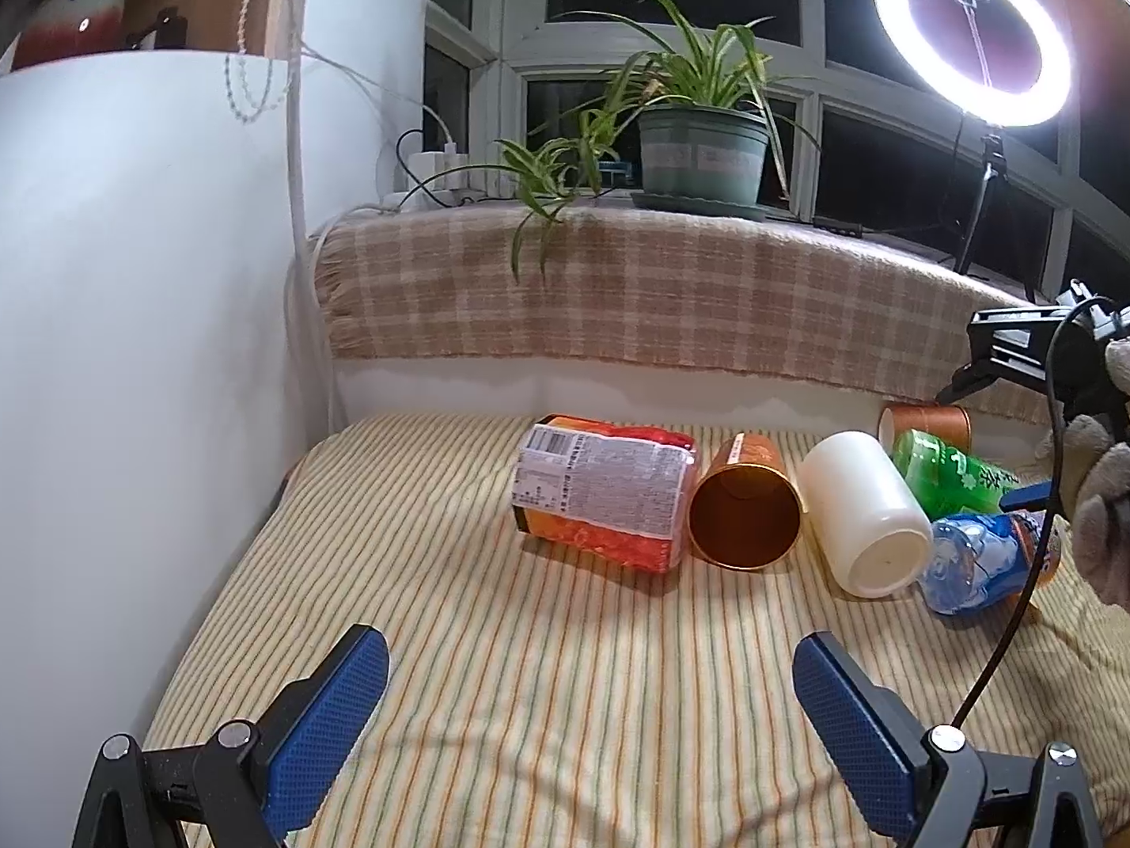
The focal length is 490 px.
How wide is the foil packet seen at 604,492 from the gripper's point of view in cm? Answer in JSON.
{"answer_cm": 10.0}
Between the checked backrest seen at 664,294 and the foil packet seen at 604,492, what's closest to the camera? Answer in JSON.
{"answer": "foil packet"}
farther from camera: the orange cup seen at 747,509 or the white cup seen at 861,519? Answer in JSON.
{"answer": "orange cup"}
